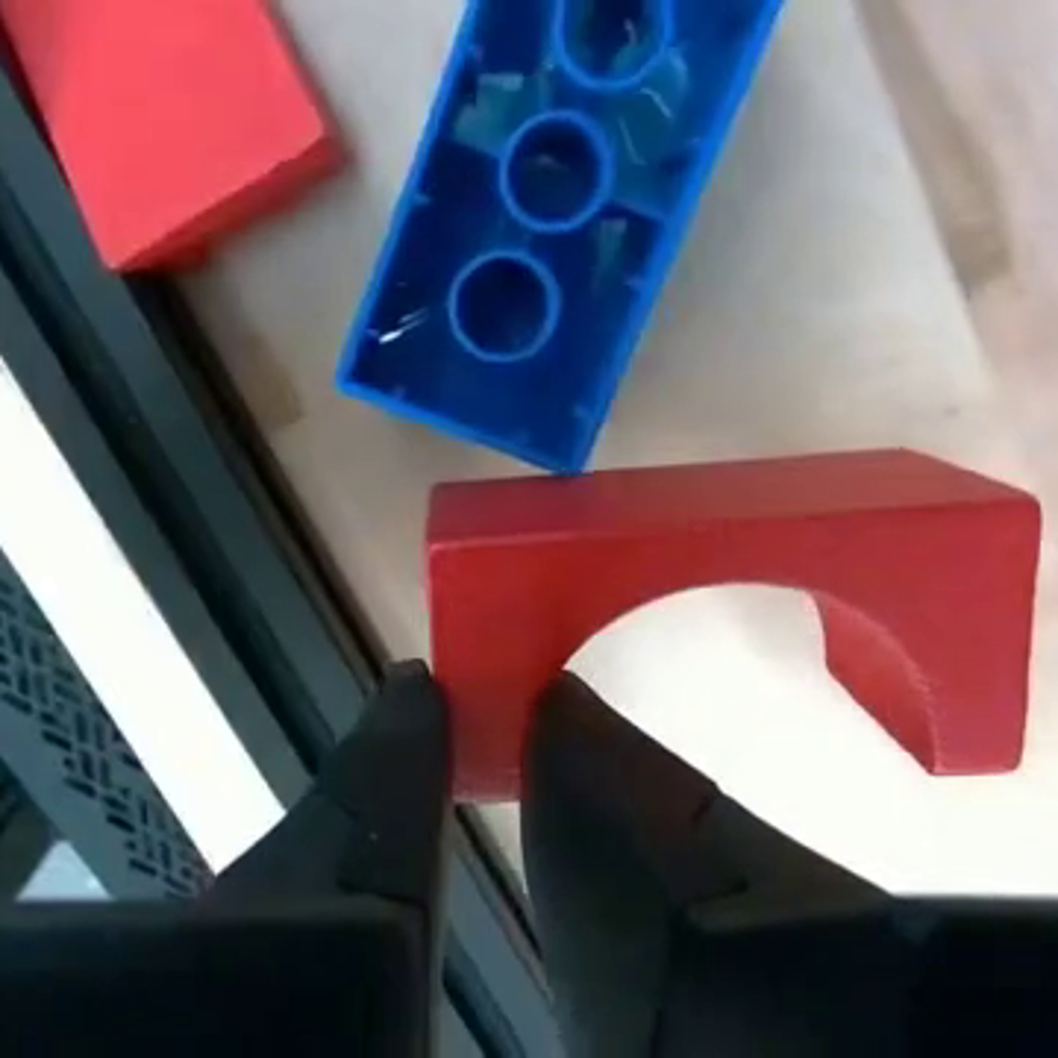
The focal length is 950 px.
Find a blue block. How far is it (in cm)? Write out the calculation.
Pixel: (595, 86)
Edges: (421, 146), (677, 240)
Size in pixels = sqrt((677 - 421)**2 + (240 - 146)**2) = 273 px
Physical size ~ 3.2 cm
Distance from the camera = focal length * physical size / size in pixels = 950 * 3.2 / 273 = 11.1 cm
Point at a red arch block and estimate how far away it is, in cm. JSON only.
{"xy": [883, 530], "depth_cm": 9.2}
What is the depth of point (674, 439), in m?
0.138
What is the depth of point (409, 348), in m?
0.117
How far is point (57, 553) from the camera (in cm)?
14.2
